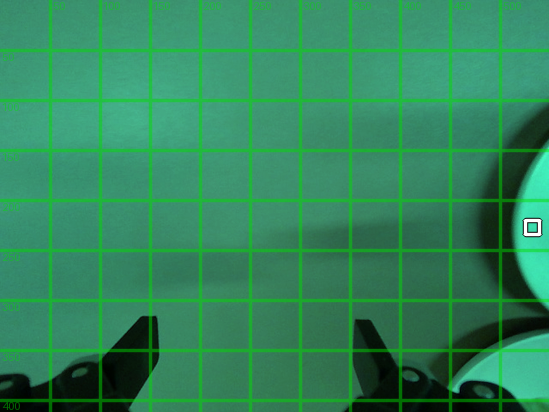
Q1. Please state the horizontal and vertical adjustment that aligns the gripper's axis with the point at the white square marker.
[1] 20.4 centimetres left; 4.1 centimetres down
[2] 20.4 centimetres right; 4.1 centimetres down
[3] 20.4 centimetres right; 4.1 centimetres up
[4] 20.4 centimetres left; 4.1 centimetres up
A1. 3

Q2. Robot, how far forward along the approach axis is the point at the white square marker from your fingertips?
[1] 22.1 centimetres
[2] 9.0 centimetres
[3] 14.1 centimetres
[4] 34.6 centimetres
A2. 2

